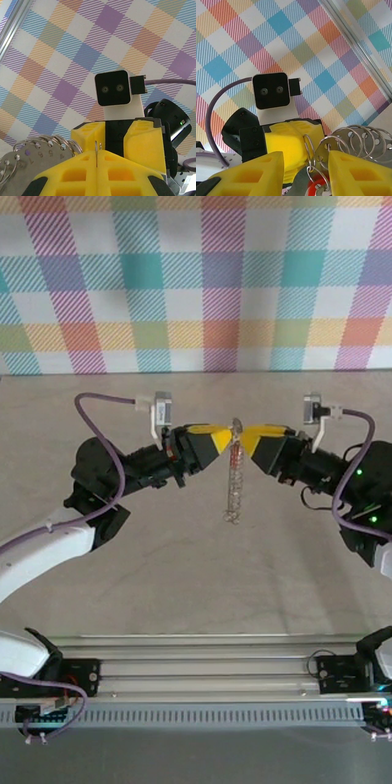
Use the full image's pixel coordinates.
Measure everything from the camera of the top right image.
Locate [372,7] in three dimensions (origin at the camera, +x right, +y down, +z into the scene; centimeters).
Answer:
(30.3, -34.9, 59.8)

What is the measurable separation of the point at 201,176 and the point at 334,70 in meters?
0.675

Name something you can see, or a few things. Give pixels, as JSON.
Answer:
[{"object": "key", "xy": [315, 190]}]

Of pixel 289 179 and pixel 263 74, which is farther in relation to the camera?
pixel 263 74

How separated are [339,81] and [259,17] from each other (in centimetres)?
48.6

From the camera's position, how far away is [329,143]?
0.377 feet

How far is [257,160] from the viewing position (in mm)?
80

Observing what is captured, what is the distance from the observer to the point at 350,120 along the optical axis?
0.818 m

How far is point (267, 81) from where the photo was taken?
0.186m

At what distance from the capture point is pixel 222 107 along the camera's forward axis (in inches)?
28.70

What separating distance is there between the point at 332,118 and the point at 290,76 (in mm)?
294

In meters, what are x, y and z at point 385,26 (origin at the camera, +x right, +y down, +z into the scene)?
(0.359, -0.280, 0.606)

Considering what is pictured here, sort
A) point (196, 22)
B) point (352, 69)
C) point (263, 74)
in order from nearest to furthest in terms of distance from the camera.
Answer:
point (263, 74) → point (196, 22) → point (352, 69)

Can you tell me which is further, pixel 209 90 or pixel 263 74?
pixel 209 90

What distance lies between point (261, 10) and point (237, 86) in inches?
14.30

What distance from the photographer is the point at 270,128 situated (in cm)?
14.8

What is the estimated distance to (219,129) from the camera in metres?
0.730

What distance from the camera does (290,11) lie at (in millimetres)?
759
